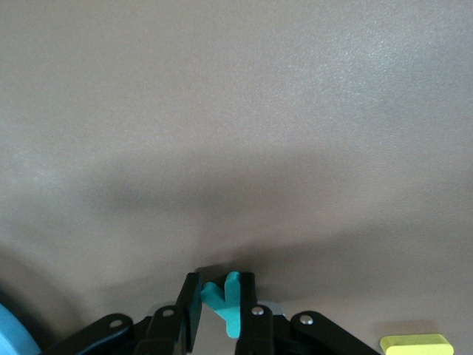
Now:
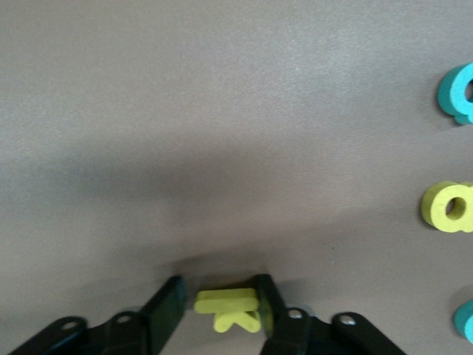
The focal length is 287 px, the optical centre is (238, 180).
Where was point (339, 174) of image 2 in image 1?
out of view
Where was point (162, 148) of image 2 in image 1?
[351, 207]
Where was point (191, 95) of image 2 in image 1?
[380, 157]
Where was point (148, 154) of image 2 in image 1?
[338, 213]
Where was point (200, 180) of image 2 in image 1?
[387, 235]
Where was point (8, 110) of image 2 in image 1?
[212, 183]
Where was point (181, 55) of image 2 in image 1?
[371, 121]
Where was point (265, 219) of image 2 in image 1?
[453, 268]
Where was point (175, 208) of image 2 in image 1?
[362, 262]
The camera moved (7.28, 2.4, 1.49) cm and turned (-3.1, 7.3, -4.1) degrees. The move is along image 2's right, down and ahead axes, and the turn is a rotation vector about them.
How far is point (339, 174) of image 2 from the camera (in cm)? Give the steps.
Match in image 1: out of view, so can't triangulate
Depth by eye: about 13.9 cm
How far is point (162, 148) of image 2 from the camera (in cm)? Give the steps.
Match in image 1: (351, 207)
Lens distortion: small
Corrected for the turn = (351, 207) rotated by (3.1, -7.3, 4.1) degrees = (309, 197)
Shift in x = 309 - 162 = 147 px
Pixels from centre = 309 - 238 = 71 px
Depth = (focal length * move right - pixels from centre * move ahead) / shift = (287 * 7.28 - 71 * 1.49) / 147 = (2089.36 - 105.79) / 147 = 1983.57 / 147 = 13.5 cm
